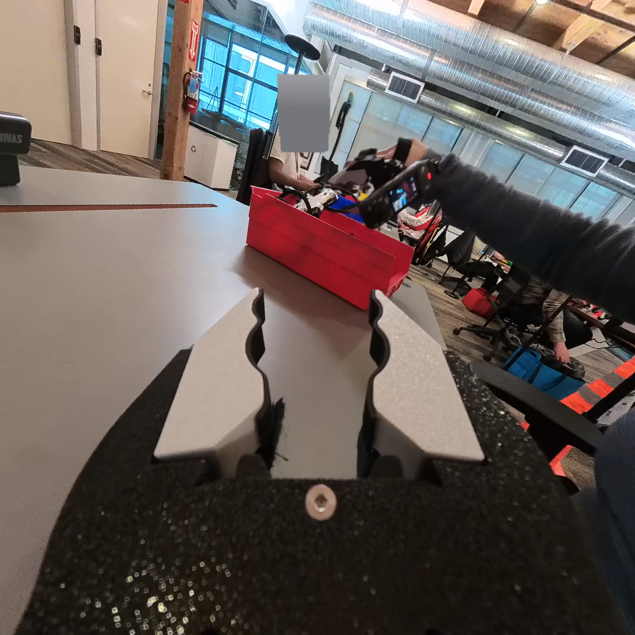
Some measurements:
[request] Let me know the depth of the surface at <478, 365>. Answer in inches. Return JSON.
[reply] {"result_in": 17.9}
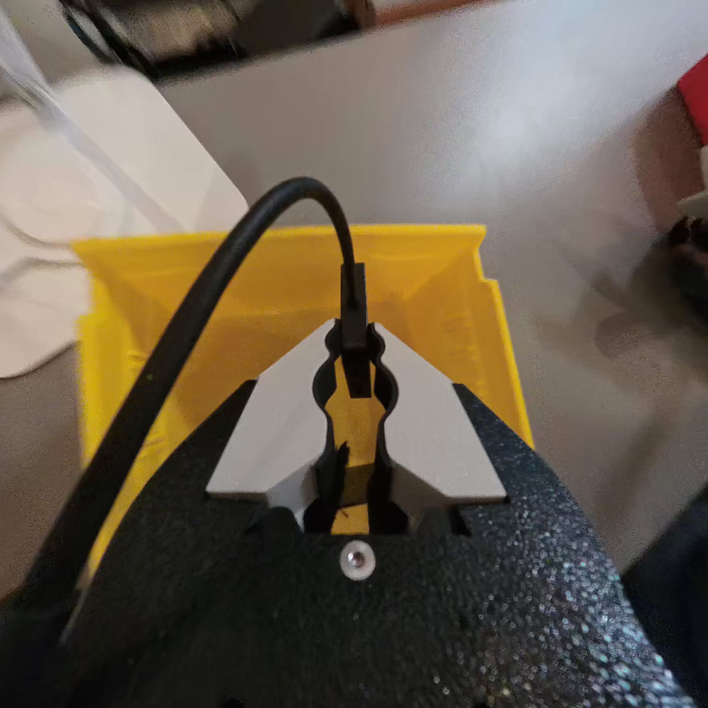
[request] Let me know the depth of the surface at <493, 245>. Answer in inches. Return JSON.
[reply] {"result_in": 11.9}
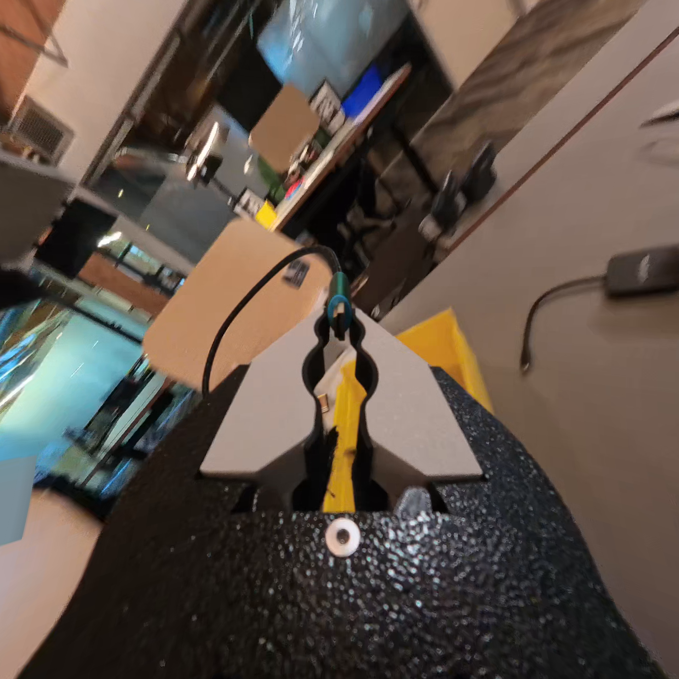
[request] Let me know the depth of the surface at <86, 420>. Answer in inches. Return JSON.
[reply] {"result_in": 164.6}
